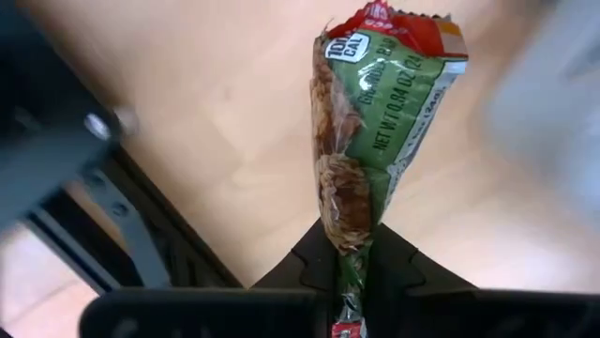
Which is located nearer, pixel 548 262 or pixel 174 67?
pixel 174 67

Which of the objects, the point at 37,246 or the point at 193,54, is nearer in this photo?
the point at 193,54

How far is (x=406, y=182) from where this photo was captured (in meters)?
0.189

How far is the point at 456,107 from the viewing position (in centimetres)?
17.3

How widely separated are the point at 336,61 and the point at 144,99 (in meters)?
0.151

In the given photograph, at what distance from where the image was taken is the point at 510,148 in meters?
0.178

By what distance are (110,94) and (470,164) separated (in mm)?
219

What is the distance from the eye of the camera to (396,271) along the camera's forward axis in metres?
0.064

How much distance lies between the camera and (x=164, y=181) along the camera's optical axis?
0.637 ft

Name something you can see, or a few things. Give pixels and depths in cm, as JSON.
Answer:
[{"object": "wrapper", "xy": [349, 263], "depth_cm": 7.4}]

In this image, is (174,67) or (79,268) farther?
(79,268)

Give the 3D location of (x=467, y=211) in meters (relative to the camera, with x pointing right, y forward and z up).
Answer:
(0.106, 0.193, -0.025)

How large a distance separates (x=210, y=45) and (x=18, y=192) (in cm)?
14.0

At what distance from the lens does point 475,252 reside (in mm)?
203

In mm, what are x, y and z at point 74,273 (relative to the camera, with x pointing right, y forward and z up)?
(-165, 217, -73)

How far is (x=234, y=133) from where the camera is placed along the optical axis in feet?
0.599

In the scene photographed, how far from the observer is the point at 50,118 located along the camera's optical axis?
16.1 centimetres

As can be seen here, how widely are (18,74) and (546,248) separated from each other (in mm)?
329
